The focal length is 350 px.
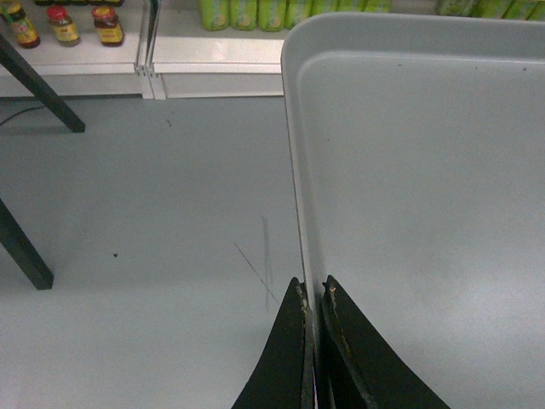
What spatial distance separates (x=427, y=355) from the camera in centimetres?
10.1

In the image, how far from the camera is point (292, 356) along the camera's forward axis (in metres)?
0.069

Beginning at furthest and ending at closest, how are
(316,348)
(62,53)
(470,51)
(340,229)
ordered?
1. (62,53)
2. (470,51)
3. (340,229)
4. (316,348)

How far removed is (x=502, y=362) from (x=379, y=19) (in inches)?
5.74

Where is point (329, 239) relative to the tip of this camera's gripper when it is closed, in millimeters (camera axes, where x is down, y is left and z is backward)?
(-13, -8, -14)

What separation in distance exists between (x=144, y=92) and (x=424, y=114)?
128.4cm

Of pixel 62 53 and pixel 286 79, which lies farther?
pixel 62 53

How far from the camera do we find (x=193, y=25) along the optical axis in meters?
1.241

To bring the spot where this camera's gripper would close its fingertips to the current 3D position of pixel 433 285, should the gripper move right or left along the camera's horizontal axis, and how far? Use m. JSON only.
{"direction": "right", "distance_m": 0.040}

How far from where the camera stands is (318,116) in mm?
145

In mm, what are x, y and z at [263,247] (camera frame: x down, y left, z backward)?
(103, 46, -996)

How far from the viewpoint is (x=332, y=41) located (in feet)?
0.521

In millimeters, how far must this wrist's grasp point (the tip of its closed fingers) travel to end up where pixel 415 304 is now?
33

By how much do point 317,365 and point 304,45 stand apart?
13.2 cm

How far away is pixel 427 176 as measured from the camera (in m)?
0.131

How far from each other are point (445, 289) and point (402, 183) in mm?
41

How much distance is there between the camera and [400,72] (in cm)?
16.2

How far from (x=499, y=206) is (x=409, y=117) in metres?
0.052

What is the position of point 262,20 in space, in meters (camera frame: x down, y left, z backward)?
(-0.680, 0.059, -1.221)

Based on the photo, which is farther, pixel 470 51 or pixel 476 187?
pixel 470 51

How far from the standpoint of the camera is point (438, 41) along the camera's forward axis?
0.163m

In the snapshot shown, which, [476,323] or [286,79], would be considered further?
[286,79]

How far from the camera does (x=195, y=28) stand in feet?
4.051

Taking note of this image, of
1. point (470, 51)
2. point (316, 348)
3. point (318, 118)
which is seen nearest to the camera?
point (316, 348)

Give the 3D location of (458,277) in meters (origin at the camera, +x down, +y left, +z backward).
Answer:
(0.021, -0.058, -0.111)

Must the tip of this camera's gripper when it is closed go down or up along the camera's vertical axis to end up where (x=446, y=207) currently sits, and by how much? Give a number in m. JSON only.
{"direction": "up", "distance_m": 0.024}
